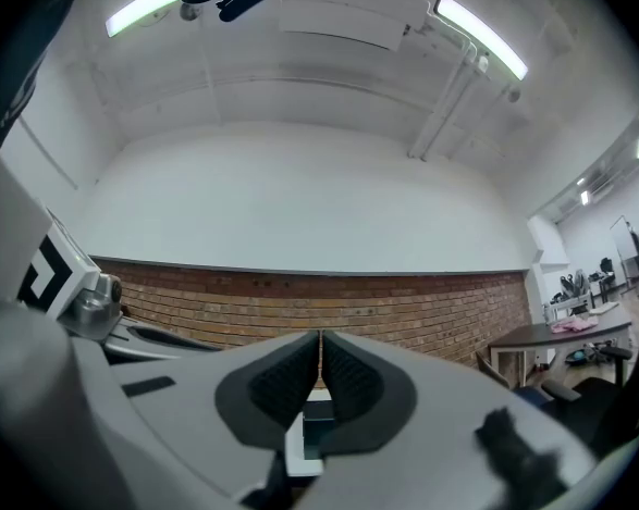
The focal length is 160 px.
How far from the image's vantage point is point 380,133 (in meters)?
1.66

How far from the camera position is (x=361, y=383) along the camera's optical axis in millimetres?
63

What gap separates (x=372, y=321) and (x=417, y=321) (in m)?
0.35

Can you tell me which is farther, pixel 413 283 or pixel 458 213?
pixel 458 213

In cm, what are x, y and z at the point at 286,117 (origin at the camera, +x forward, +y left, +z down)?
(149.7, 36.7, -153.2)

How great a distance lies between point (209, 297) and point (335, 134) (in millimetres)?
1922

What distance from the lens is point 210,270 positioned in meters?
0.98

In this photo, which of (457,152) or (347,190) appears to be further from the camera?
(457,152)

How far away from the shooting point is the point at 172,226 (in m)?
0.92

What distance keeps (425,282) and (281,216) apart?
1.17 metres

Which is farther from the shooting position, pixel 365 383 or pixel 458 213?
pixel 458 213

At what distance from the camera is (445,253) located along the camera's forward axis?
1.11 metres

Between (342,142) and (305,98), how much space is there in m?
0.64

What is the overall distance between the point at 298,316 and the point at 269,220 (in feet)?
2.08

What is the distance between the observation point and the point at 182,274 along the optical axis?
3.088 feet

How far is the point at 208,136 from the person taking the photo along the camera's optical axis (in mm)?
1336

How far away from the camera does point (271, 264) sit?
90.9 centimetres

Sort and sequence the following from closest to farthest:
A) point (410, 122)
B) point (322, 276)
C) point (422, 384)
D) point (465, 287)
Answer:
point (422, 384) → point (322, 276) → point (465, 287) → point (410, 122)

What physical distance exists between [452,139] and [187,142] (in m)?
3.25

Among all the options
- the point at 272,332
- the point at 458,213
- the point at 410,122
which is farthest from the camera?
the point at 410,122

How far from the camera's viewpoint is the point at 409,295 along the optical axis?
109.2 cm

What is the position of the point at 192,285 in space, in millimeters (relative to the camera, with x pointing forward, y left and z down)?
(926, 844, 206)

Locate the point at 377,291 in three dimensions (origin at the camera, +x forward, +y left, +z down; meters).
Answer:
(1.072, -0.392, 0.253)
